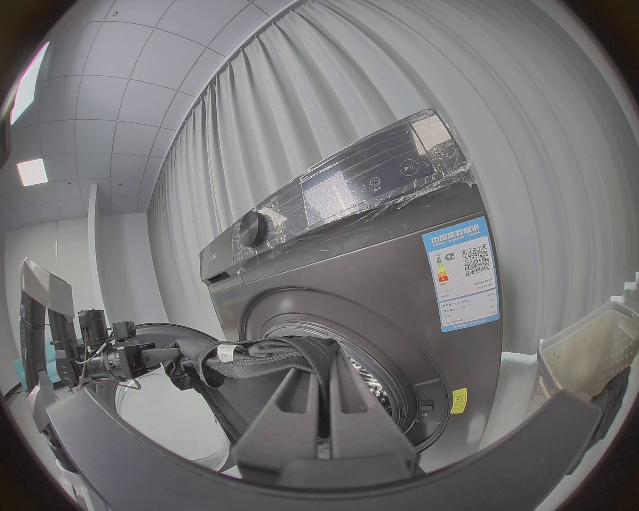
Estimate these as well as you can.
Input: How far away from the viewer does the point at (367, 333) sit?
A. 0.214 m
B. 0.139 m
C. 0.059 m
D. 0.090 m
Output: A.
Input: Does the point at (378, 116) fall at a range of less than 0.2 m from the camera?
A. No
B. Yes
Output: A.
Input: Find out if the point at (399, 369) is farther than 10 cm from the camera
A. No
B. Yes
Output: B.
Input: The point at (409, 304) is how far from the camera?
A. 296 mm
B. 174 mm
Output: B.
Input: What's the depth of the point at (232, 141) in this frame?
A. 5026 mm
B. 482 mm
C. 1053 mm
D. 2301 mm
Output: C.
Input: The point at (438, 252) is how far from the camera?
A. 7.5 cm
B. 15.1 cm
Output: B.
